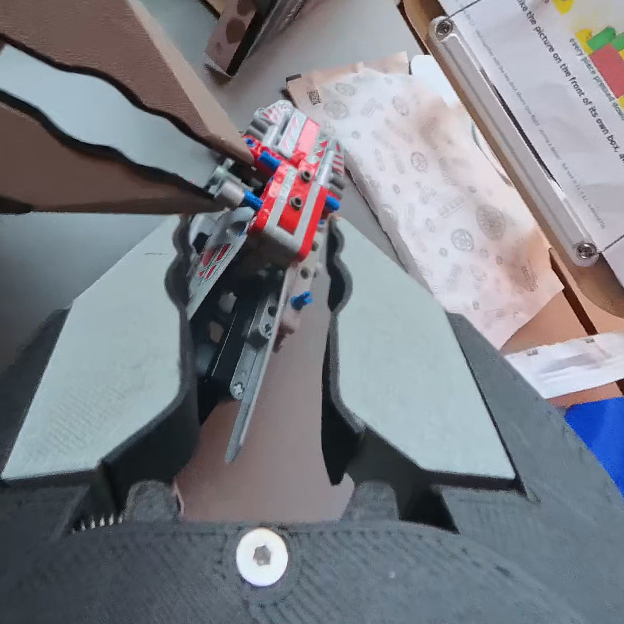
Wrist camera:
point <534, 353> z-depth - 38.4 centimetres.
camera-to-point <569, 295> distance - 45.8 centimetres.
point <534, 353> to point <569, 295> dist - 11.3 centimetres.
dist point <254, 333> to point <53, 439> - 9.7 centimetres.
